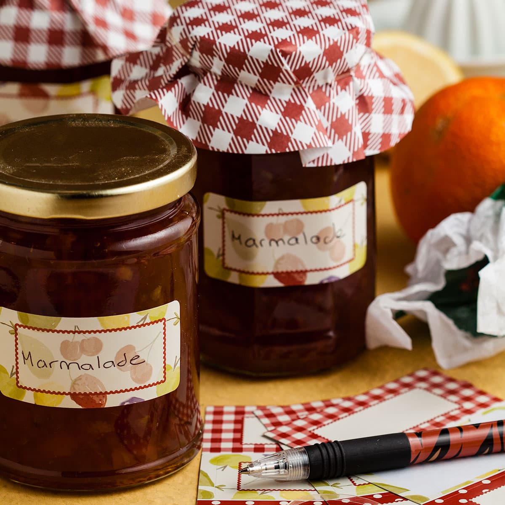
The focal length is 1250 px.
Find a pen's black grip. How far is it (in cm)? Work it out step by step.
Position in the image: (358, 455)
Edges: (309, 462), (410, 448)
Size in the image = √((410 - 309)² + (462 - 448)²) = 102 px
Actual size ≈ 3.3 cm
Depth = focal length × actual size / size in the image = 1250 × 3.3 / 102 = 40.4 cm
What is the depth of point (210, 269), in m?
0.455
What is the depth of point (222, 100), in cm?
42.3
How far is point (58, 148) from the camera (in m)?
0.396
